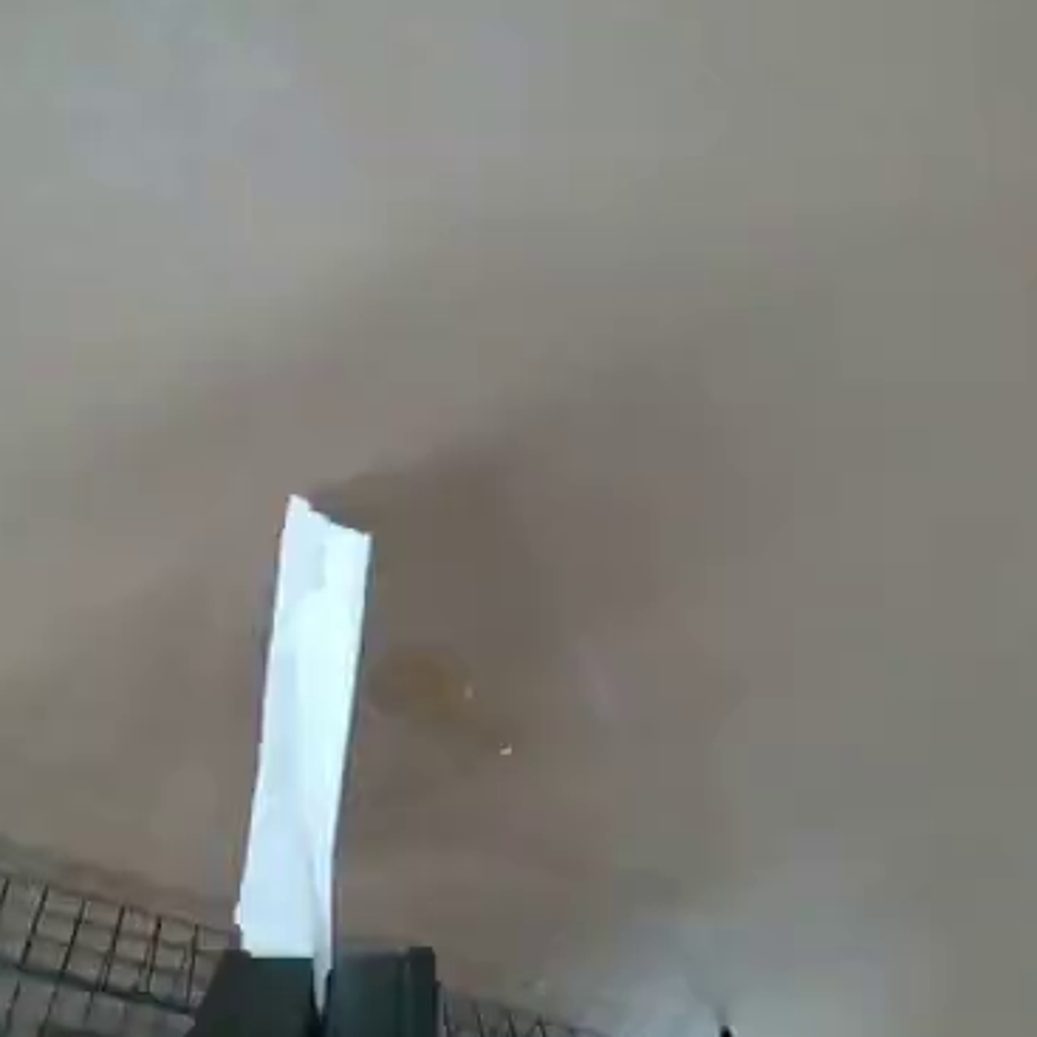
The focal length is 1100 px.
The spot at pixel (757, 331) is 0.000 m above the floor.
